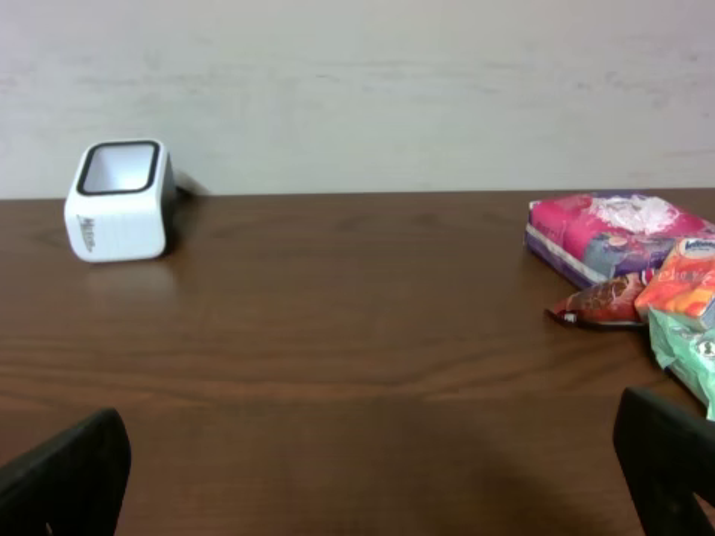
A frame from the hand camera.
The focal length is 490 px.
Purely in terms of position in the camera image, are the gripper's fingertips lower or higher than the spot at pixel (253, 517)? Higher
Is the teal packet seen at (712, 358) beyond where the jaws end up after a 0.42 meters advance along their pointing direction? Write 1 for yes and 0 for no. 0
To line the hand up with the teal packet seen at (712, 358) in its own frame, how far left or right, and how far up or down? Right by 8.9 inches, down by 4.3 inches
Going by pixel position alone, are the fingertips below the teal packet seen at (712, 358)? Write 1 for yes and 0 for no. 1
